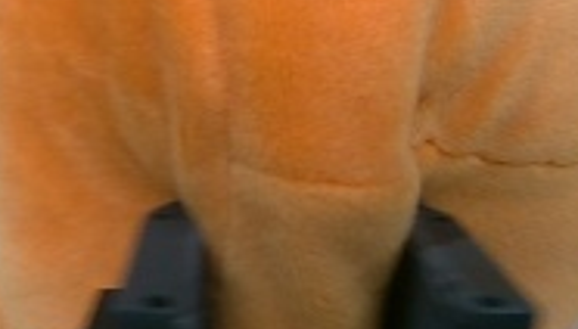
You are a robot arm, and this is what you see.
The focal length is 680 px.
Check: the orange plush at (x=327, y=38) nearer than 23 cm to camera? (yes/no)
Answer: yes
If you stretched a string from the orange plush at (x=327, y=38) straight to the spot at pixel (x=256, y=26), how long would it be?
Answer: 1.0 cm
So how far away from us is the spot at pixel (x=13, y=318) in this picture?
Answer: 11.4 cm
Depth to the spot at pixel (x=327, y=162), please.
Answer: 8.7 cm
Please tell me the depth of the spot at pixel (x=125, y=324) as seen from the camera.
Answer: 7.2 cm
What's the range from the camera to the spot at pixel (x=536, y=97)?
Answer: 11.6 cm
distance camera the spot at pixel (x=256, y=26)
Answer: 9.9 cm
